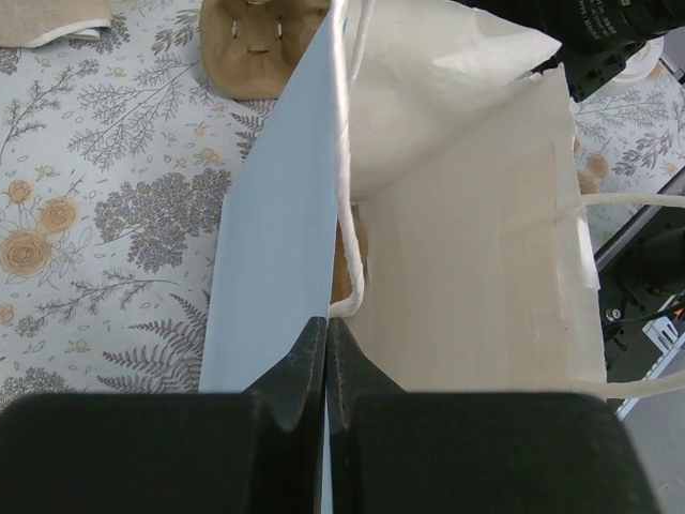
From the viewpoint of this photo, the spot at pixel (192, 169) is 0.433 metres away.
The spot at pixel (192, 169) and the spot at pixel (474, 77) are 0.292 metres apart.
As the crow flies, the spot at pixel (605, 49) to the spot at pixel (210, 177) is 0.327 metres.
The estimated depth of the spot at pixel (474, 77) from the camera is 0.227 metres.
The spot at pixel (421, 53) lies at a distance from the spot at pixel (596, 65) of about 0.144 metres.
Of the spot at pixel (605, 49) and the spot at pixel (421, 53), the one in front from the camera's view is the spot at pixel (421, 53).
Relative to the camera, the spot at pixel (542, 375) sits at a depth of 0.213 metres.
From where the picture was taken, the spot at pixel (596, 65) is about 0.286 metres away.
